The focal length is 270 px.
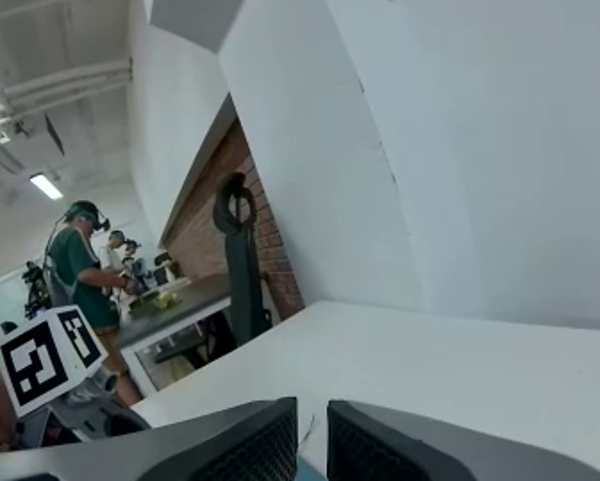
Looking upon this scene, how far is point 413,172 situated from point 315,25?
0.283m

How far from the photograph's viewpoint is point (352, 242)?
48.2 cm

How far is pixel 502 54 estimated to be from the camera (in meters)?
0.210

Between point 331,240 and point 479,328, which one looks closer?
point 479,328

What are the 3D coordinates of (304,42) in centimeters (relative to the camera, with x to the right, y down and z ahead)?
(0.4, -33.4, 40.8)

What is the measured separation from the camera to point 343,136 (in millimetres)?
416

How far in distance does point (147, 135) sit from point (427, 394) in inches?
99.63

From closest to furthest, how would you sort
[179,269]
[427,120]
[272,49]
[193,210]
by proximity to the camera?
1. [427,120]
2. [272,49]
3. [193,210]
4. [179,269]

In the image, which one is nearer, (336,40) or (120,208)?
(336,40)

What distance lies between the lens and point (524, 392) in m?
0.179

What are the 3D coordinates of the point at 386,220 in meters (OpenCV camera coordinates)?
(0.132, -0.031, 0.402)

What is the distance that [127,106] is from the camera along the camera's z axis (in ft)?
8.739

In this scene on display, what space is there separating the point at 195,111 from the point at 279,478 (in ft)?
4.033

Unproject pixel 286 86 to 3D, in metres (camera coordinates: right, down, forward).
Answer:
(-0.027, -0.291, 0.483)

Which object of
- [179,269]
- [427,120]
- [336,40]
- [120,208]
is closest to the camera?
[427,120]

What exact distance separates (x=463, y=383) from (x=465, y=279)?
0.485 feet

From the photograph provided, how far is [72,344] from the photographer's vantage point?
18.0 cm

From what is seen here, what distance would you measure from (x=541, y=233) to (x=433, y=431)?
0.926ft

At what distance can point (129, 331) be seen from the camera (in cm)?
112.1

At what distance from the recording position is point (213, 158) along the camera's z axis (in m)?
1.371

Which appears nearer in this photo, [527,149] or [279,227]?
[527,149]

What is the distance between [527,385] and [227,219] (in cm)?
74.5

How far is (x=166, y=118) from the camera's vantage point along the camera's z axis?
1.443 m
